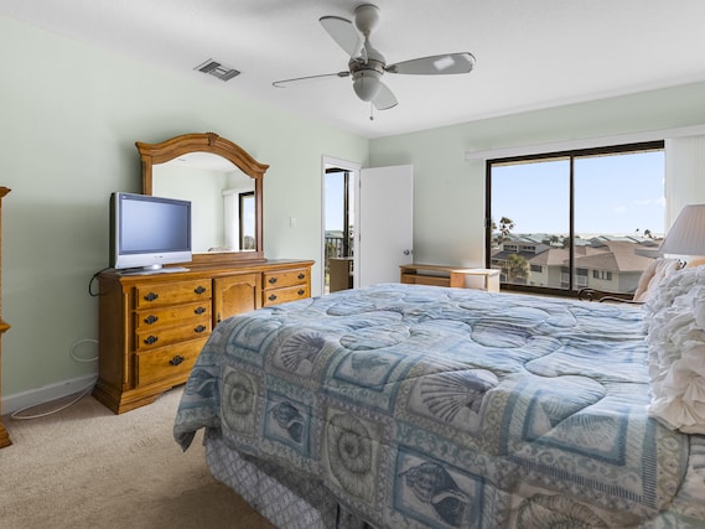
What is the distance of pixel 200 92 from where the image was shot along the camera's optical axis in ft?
11.7

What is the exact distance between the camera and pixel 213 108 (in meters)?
3.69

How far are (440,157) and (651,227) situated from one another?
2378 millimetres

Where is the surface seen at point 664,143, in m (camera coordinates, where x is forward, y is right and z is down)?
(3.65, 2.91, -1.13)

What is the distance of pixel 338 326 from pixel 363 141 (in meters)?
4.40

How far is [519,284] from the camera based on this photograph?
4.70 m

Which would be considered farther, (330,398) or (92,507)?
(92,507)

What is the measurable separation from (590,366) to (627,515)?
0.46 meters

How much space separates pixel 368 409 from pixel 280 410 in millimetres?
396

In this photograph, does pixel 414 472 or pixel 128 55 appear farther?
pixel 128 55

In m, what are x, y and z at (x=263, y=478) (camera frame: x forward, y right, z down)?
(1.54, -0.34, 0.83)

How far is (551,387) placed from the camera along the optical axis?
96 centimetres

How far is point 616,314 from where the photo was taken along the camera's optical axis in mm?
1827

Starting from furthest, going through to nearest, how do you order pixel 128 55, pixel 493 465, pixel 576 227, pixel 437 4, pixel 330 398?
pixel 576 227 → pixel 128 55 → pixel 437 4 → pixel 330 398 → pixel 493 465

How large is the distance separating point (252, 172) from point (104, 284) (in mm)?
1668

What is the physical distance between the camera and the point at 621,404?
0.87m

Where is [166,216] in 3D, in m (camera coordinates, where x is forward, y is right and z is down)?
(3.07, -1.41, -0.37)

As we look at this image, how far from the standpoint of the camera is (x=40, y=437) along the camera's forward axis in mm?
2266

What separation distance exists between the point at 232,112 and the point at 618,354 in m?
3.71

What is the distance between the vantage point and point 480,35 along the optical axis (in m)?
2.70

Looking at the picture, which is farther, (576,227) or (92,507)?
(576,227)

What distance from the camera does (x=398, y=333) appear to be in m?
1.50

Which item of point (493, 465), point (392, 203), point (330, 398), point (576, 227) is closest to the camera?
point (493, 465)
